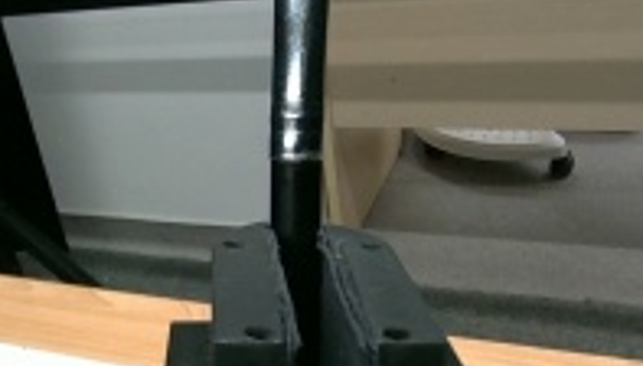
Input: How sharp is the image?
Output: The image is rather soft and low in detail.
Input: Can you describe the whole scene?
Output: Two dark gripper jaws at the bottom sit on either side of an upright, glossy black rod. Behind them are pale panels, a grey floor and part of a white base with a dark caster wheel. A light wood-coloured surface runs along the bottom of the view.
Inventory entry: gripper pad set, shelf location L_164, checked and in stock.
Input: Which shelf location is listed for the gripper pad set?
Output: The listed shelf location is L_164.
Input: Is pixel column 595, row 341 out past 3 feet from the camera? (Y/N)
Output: Y
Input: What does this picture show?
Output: A dark gripper is around a shiny black rod-like object, with office furniture and a grey floor in the background.
